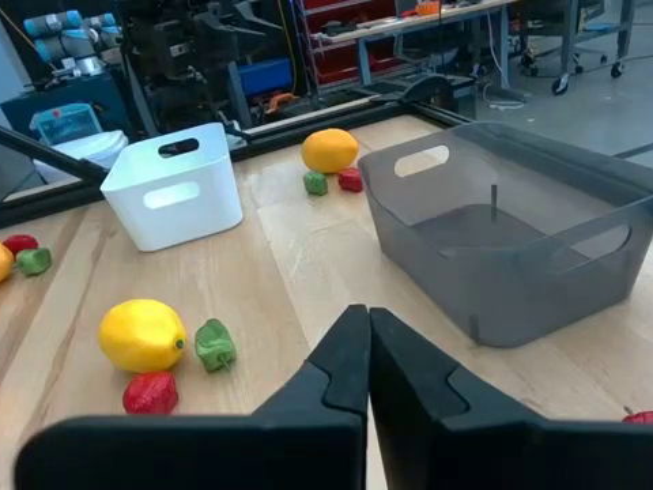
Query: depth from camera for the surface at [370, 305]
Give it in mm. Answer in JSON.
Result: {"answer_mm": 340}
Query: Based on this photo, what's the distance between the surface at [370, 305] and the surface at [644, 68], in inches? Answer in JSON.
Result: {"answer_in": 188.5}
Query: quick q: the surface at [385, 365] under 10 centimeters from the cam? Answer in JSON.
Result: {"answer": true}
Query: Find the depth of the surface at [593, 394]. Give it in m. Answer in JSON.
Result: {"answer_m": 0.238}
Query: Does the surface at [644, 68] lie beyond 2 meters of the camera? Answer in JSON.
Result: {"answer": true}
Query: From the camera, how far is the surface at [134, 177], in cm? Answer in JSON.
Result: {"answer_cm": 55.9}
